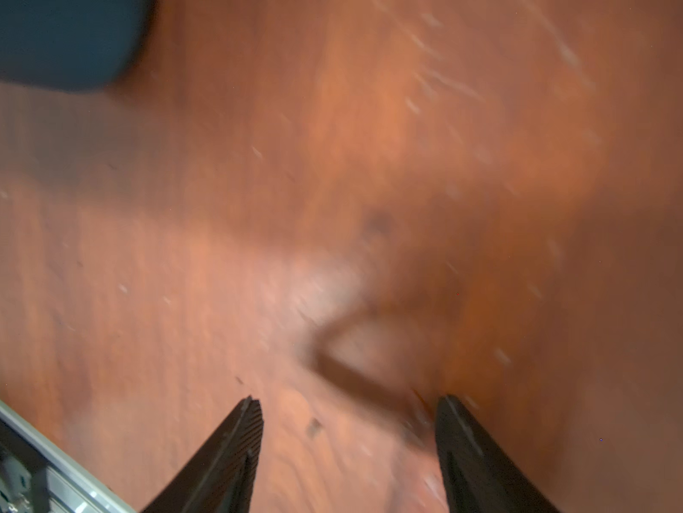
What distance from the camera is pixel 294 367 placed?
11.6 centimetres

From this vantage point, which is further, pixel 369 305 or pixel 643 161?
pixel 369 305

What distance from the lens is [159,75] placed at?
117 millimetres

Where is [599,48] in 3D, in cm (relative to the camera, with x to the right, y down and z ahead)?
(6.0, -4.5, 6.4)

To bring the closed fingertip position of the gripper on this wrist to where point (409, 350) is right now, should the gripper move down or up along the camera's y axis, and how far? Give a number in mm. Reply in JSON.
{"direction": "up", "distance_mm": 21}

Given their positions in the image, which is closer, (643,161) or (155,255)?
(643,161)

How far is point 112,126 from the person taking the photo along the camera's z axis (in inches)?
5.24

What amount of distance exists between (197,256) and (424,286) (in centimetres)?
9.6

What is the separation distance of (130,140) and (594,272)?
0.18m

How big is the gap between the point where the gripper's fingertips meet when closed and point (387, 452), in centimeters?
2.4

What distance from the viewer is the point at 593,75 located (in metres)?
0.07

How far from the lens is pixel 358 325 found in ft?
0.33

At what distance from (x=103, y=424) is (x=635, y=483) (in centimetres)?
25.3

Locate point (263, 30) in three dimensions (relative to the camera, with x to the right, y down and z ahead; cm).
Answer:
(-2.6, -7.0, 9.6)

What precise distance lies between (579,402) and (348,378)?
0.232 ft

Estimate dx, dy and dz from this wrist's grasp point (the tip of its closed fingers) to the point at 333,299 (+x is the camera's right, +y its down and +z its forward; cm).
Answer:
(-0.8, -3.6, 0.8)

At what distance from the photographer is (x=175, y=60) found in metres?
0.11

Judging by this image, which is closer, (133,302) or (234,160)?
(234,160)

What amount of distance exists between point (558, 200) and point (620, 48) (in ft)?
0.11

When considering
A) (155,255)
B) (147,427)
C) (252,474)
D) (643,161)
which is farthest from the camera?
(147,427)

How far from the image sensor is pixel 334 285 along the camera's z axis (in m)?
0.10

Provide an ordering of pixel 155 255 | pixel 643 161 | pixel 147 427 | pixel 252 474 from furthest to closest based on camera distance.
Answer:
1. pixel 147 427
2. pixel 155 255
3. pixel 252 474
4. pixel 643 161

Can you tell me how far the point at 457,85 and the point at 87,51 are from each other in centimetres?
12.3

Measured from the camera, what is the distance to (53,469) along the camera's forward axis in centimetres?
21.8

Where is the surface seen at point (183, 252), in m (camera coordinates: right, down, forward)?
(-0.069, -0.002, 0.129)

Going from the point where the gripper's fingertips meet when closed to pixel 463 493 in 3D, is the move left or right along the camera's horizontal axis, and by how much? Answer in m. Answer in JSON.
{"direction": "right", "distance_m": 0.030}

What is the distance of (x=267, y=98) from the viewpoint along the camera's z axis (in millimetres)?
100
